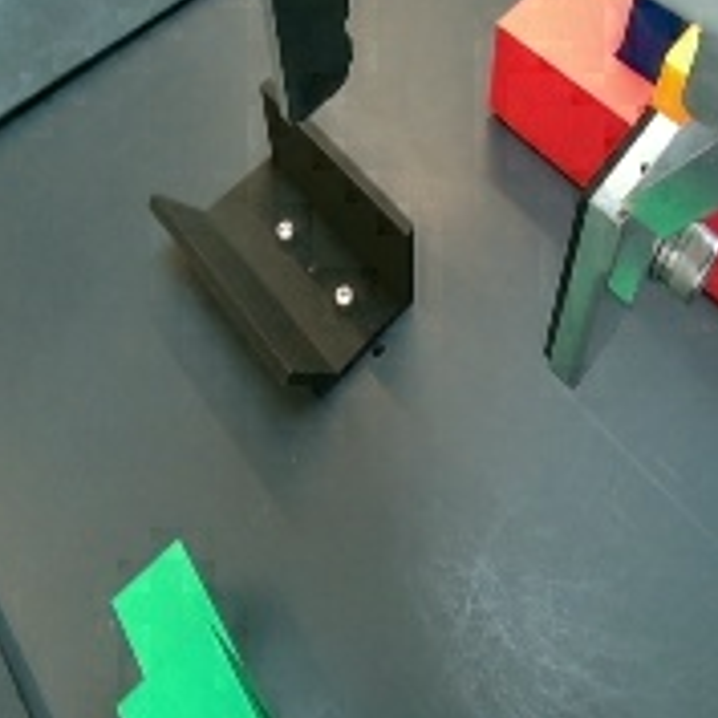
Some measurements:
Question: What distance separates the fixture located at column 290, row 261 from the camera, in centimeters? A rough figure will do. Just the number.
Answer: 37

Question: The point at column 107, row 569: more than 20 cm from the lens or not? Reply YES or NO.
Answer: YES

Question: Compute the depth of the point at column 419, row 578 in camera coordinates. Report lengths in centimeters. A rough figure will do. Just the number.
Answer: 30

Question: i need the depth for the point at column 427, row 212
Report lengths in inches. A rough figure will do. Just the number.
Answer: 15

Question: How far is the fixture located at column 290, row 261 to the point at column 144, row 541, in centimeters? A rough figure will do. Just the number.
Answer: 14

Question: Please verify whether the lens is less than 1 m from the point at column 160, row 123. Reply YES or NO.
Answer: YES

